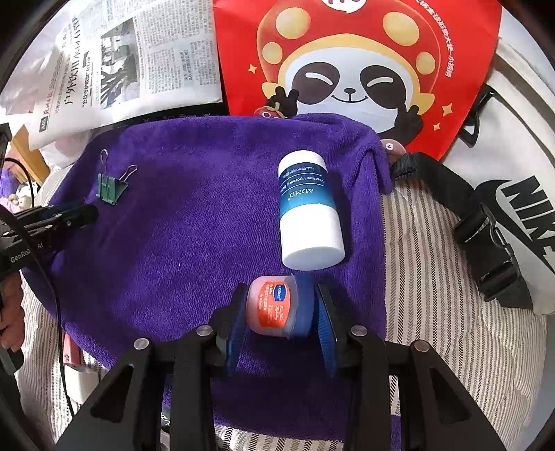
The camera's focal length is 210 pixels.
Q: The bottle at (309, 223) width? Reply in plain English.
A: It's about 32 millimeters across.
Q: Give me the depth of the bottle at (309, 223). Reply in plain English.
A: Close to 112 millimeters.
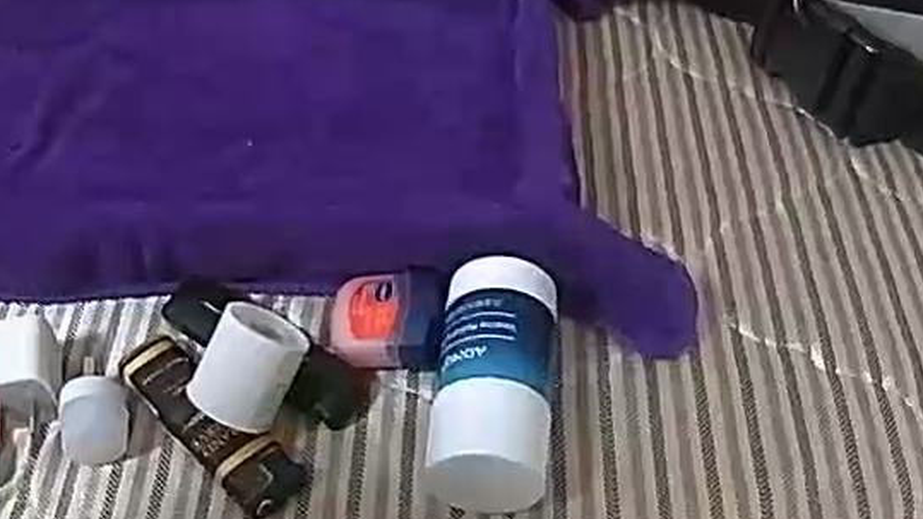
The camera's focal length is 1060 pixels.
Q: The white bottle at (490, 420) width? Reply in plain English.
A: It's about 32 millimeters across.
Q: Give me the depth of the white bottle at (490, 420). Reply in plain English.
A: Close to 296 millimeters.
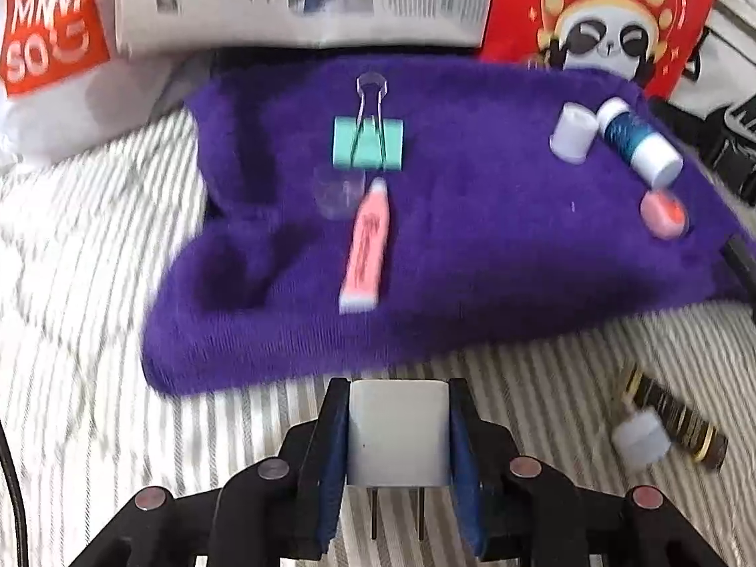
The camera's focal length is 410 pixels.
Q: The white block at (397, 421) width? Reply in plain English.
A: It's about 25 millimeters across.
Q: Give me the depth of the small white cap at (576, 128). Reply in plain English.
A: Close to 251 millimeters.
